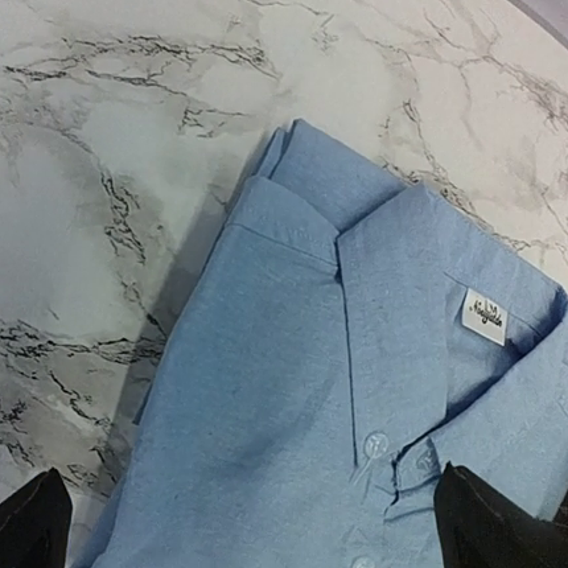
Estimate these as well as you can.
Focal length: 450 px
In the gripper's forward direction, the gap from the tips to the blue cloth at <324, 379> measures 7.6 cm.
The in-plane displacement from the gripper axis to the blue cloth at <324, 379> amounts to 2.9 cm to the right and 2.4 cm down.
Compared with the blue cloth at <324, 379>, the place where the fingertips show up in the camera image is lower.
